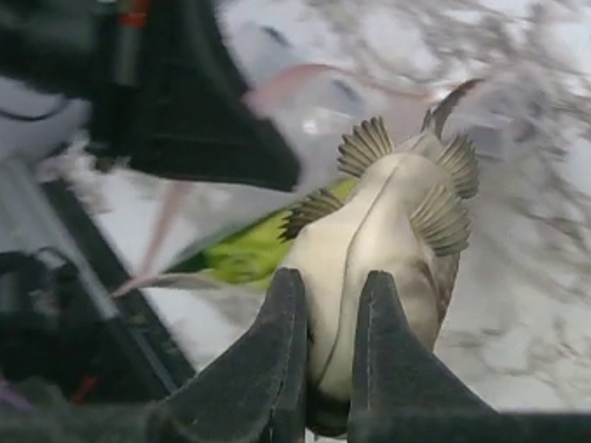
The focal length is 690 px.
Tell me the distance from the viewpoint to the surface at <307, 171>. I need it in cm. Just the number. 37.0
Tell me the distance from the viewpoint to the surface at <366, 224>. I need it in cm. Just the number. 15.2
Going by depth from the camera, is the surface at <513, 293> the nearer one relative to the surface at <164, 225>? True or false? true
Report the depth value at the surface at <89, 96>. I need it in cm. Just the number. 32.7
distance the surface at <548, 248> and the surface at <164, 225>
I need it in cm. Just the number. 37.0
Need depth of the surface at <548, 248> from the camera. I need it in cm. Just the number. 53.4
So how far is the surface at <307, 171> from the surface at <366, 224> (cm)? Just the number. 22.0
